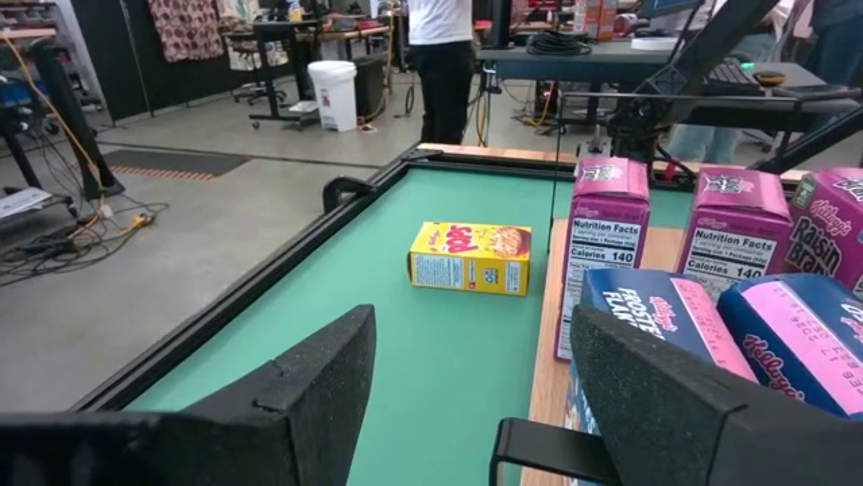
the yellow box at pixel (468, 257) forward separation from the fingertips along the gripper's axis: 30.4cm
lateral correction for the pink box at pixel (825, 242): Right
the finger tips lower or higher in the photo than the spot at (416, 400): Higher
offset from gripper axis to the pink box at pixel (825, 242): Right: 20.8cm and down: 2.5cm
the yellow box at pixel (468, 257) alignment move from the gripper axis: Right: 2.1cm and down: 10.1cm
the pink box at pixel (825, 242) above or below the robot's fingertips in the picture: Above
